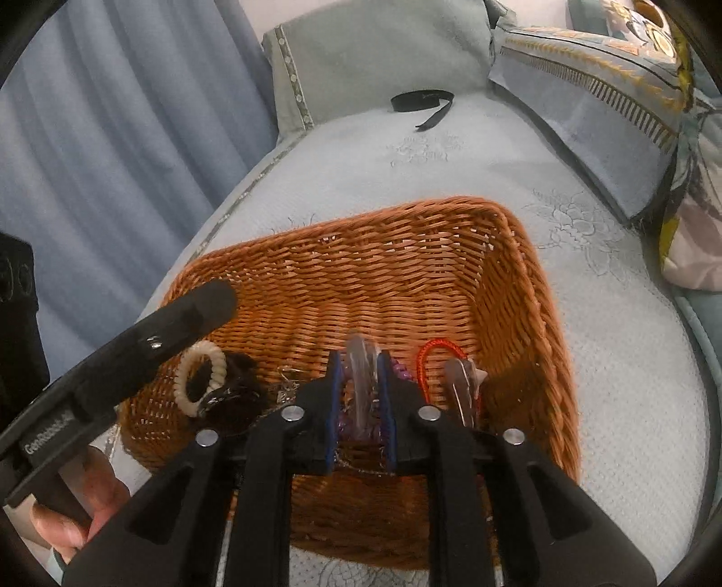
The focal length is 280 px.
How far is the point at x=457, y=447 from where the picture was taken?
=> Maybe 6.4 cm.
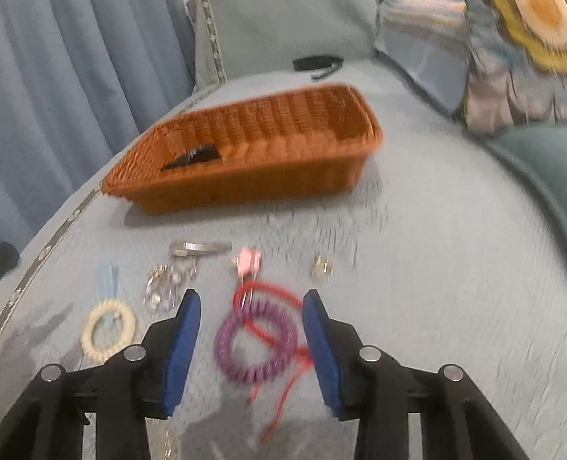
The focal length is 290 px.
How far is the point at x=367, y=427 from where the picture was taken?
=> Maybe 5.2 cm.
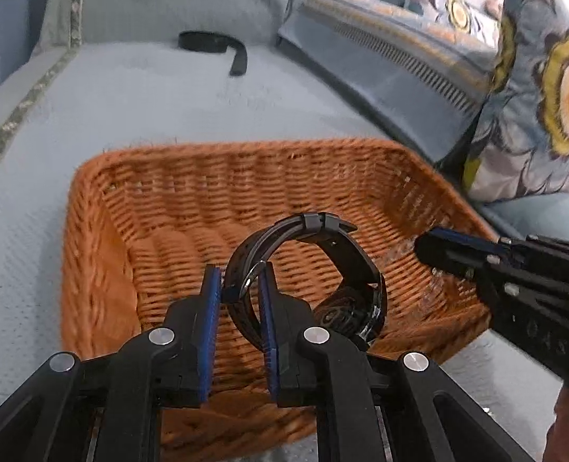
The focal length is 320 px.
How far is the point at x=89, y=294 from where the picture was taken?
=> Maybe 12.5 cm.
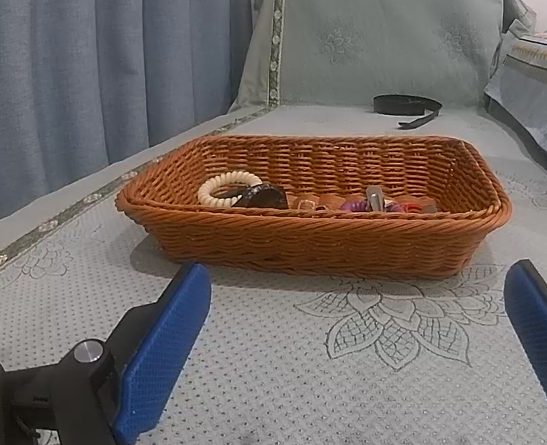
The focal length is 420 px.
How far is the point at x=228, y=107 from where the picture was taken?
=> Maybe 130.6 cm.
